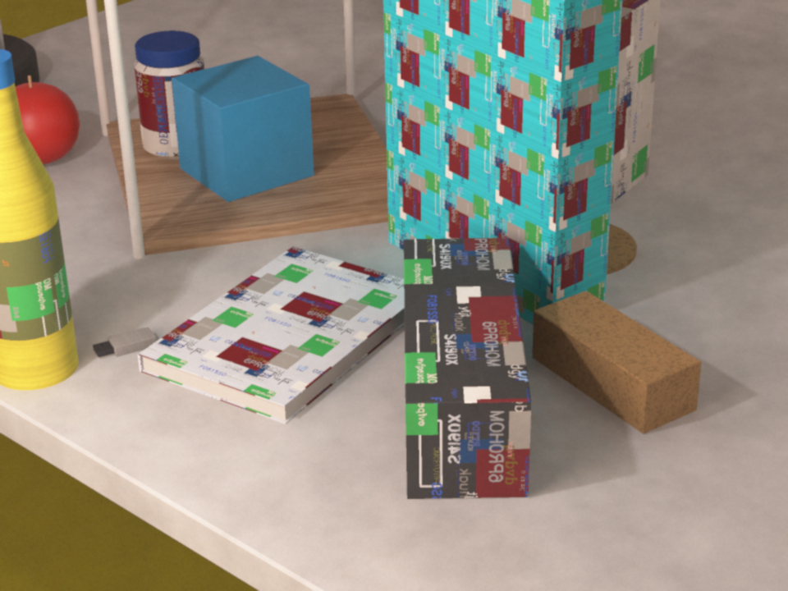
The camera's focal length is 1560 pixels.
Question: The jar at (157, 85) is less than 3 m from camera, true? Answer yes or no.
Answer: yes

Question: The box at (243, 127) is less than 2 m from camera, true? Answer yes or no.
Answer: yes

Question: Point (381, 167) is less than 0.78 m from camera, true? Answer yes or no.
Answer: no

Question: Point (316, 89) is less than 0.7 m from camera, true? Answer yes or no.
Answer: no

Question: Point (103, 548) is less than 5 m from camera, true? Answer yes or no.
Answer: yes

Question: Point (161, 240) is less than 2 m from camera, true? Answer yes or no.
Answer: yes

Question: Q: distance between the jar at (157, 85) and the box at (243, 127)?
Answer: 0.11 m

Question: how about point (634, 310), is it farther than 0.7 m from the camera
Answer yes or no.
Answer: yes

